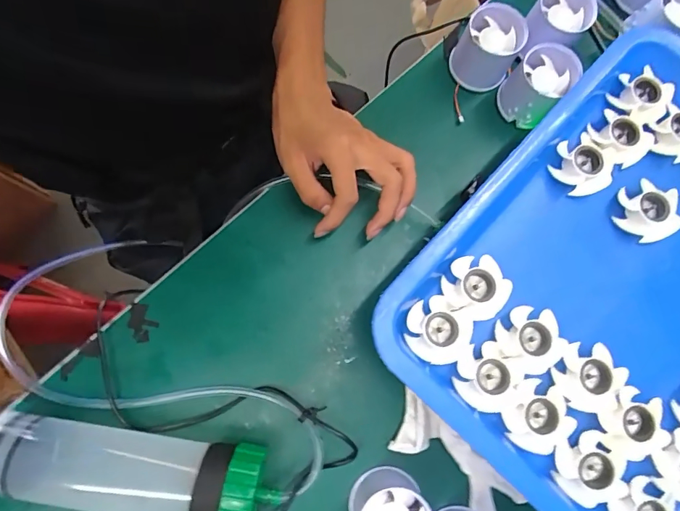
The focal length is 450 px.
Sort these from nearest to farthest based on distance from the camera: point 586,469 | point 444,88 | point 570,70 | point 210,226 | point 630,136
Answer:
point 586,469 → point 630,136 → point 570,70 → point 444,88 → point 210,226

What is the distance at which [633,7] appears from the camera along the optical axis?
0.435 meters

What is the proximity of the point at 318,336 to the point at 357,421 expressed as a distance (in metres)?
0.074

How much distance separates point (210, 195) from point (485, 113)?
0.297 m

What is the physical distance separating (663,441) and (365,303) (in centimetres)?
22.6

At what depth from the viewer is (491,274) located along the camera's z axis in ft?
1.023

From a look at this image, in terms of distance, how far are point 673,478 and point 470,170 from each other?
0.889 feet

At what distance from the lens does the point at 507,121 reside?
0.426 meters

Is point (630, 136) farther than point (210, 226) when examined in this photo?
No

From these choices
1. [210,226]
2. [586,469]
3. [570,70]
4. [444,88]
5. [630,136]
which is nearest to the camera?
[586,469]

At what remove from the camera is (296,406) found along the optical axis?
354 millimetres

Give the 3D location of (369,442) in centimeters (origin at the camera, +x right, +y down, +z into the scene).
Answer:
(2.3, 14.6, 35.3)

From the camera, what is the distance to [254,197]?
0.408 meters

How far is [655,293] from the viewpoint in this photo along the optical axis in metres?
0.332

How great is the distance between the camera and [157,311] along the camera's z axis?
376 mm

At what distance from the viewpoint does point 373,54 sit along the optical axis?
1075 millimetres

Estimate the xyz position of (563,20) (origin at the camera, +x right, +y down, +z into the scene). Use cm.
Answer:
(20.5, -21.5, 41.5)

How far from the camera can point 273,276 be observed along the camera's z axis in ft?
1.297

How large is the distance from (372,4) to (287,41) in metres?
0.769

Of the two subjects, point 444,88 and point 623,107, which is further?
point 444,88

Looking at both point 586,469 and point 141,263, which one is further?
point 141,263

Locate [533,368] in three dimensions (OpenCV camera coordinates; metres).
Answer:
(0.129, 0.075, 0.301)

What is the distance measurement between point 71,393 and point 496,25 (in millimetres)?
476
